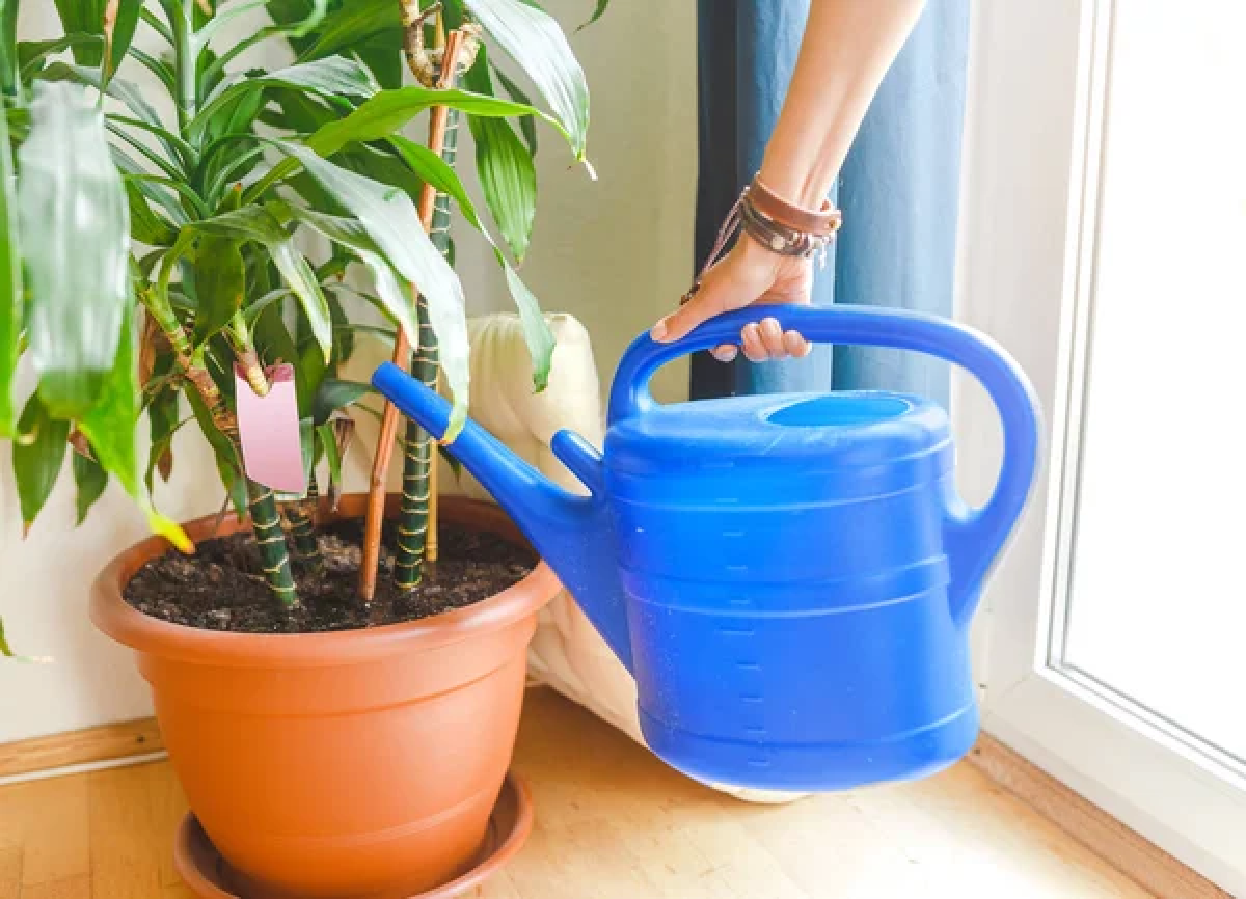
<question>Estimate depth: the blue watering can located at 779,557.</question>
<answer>Somewhere near 1.10 m.</answer>
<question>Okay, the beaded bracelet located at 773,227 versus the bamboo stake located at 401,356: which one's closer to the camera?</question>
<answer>The beaded bracelet is the nearer one.</answer>
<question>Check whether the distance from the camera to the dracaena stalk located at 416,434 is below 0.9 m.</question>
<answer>No.</answer>
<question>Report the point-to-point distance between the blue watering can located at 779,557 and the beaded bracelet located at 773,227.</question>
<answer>Around 0.24 m.</answer>
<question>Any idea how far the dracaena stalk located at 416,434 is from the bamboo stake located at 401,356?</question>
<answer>0.07 m or so.</answer>
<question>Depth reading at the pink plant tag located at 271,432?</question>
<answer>Looks like 1.26 m.</answer>
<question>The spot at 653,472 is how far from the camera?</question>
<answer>Approximately 1.12 m.</answer>
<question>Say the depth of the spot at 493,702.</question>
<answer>1.44 m from the camera.</answer>
